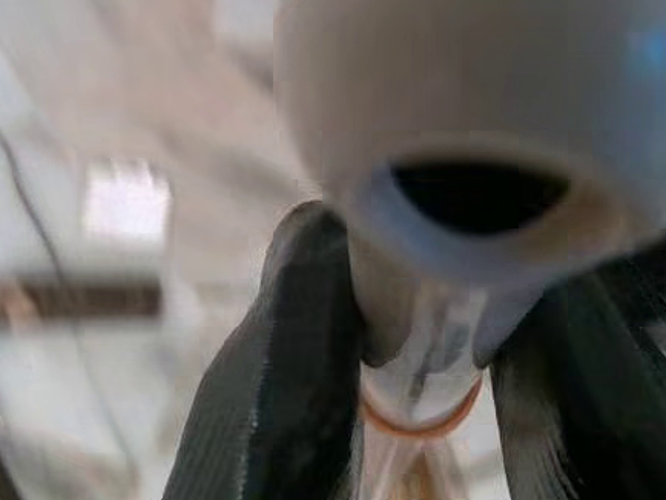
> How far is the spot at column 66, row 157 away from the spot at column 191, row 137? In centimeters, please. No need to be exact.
~16 cm
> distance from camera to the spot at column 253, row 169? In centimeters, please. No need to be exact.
~91 cm
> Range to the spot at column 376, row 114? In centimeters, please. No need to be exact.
~6 cm
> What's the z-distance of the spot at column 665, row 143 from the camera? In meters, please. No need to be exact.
~0.06 m
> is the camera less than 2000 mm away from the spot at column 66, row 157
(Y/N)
Y
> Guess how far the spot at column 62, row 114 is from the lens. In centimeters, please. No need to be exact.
~85 cm
